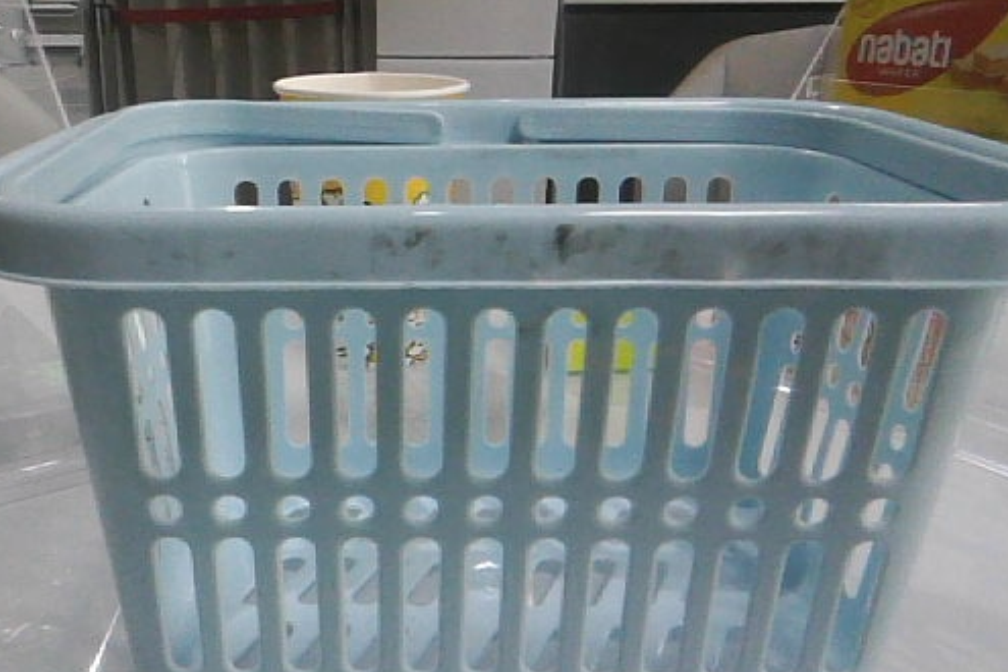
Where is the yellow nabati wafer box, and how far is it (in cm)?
(964, 51), 58.9 cm
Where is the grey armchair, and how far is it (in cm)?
(774, 60), 163.6 cm
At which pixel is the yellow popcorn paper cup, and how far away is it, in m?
(367, 86), 0.680 m
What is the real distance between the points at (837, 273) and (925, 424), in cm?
7.1
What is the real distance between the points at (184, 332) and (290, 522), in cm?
6.6
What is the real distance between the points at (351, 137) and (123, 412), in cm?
21.3
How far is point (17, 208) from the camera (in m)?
0.247
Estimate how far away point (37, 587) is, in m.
0.423
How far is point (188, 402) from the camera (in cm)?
28.1
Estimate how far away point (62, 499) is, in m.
0.494
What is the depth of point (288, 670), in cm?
32.5
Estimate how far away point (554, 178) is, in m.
0.444
